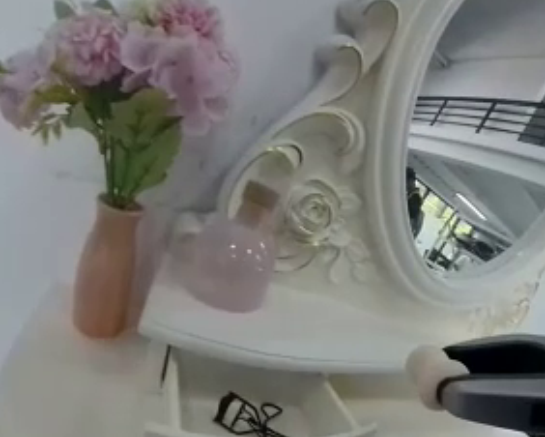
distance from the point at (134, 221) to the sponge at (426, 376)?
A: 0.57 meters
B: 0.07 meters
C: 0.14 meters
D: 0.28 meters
D
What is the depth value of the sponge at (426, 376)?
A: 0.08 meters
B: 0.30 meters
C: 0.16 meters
C
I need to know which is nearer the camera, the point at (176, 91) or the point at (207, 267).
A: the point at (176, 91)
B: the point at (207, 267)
A
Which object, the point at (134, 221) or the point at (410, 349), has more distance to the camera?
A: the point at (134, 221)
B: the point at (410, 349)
B
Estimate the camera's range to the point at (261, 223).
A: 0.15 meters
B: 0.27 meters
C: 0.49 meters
B
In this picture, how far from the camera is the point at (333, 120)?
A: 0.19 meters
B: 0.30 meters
B
